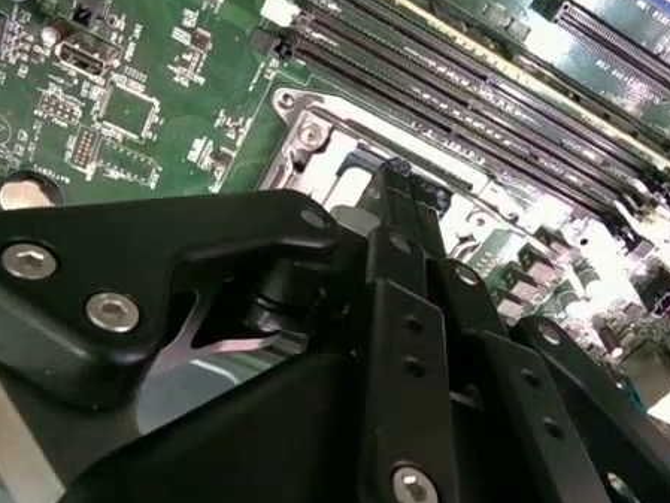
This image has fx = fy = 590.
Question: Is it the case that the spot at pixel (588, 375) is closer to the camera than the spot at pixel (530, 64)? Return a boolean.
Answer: true

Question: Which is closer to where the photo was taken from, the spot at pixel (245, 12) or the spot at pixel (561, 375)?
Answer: the spot at pixel (561, 375)

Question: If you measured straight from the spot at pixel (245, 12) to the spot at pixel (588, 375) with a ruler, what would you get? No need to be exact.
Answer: 0.14 metres

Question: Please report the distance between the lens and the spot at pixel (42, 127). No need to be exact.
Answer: 0.21 metres

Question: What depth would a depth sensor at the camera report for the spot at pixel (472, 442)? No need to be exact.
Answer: 0.08 metres

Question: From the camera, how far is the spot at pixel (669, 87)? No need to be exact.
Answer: 0.18 metres

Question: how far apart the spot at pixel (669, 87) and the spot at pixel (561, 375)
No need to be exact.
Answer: 0.12 metres

